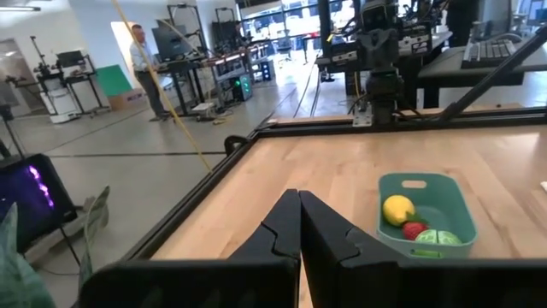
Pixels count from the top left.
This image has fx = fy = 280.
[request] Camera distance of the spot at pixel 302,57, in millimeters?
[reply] ~4846 mm
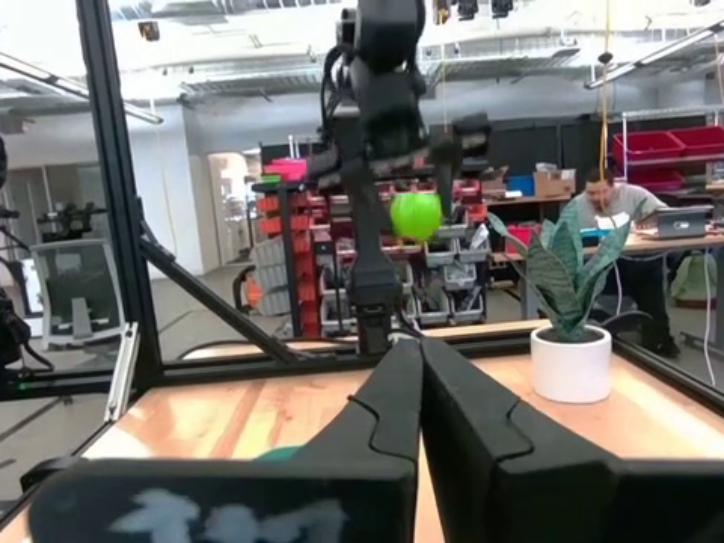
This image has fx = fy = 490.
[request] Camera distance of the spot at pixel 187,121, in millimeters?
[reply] ~4893 mm
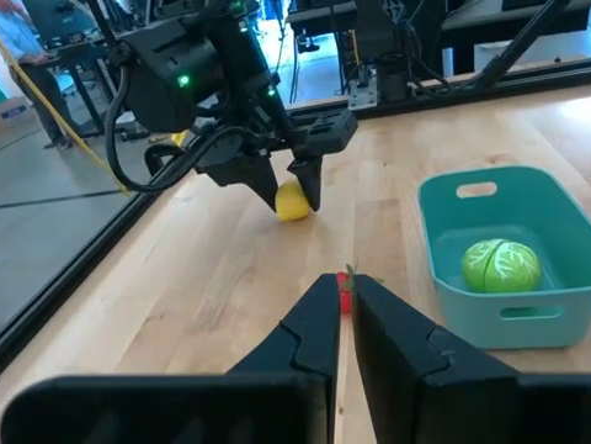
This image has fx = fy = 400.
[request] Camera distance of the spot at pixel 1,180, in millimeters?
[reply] ~3714 mm
